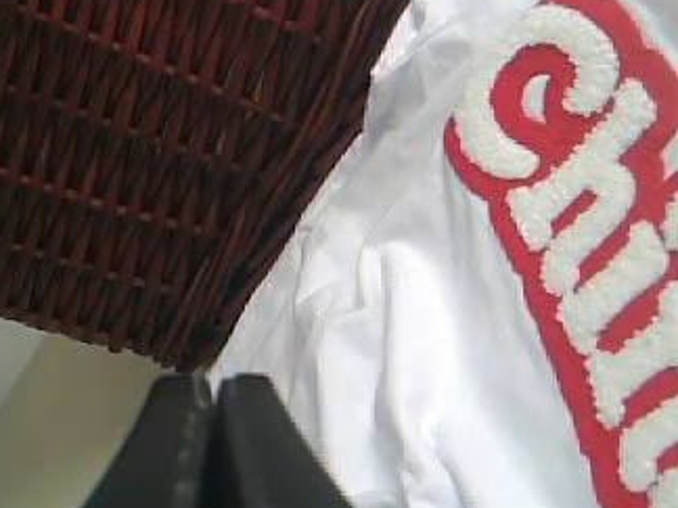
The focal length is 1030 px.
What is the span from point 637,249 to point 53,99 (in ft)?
0.932

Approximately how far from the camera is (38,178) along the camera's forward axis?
0.512 meters

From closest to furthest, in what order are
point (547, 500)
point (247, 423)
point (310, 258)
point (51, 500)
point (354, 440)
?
point (247, 423), point (547, 500), point (354, 440), point (310, 258), point (51, 500)

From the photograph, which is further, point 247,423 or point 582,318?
point 582,318

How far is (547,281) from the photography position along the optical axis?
1.205 ft

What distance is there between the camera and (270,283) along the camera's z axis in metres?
0.559

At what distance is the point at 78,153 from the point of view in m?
0.509

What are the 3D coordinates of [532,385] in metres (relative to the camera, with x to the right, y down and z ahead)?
(0.063, 0.043, 0.357)

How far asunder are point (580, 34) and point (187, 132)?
8.50 inches

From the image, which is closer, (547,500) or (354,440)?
(547,500)

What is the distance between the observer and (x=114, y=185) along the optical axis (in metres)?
0.528

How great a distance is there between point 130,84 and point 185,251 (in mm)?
111

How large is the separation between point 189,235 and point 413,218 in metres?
0.161

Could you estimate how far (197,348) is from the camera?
0.611 meters

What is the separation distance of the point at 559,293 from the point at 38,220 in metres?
0.285

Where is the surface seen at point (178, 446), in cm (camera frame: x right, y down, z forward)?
(-1.5, 1.8, 9.7)

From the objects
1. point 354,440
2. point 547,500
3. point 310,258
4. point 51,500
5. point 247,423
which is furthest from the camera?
point 51,500

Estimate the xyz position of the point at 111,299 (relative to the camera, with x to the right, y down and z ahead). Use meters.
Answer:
(-0.127, 0.026, 0.573)

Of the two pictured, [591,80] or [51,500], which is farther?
[51,500]

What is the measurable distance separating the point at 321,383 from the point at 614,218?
0.150 meters

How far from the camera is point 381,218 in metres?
0.471

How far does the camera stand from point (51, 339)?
3.238 ft

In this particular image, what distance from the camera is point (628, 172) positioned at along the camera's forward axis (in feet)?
1.149
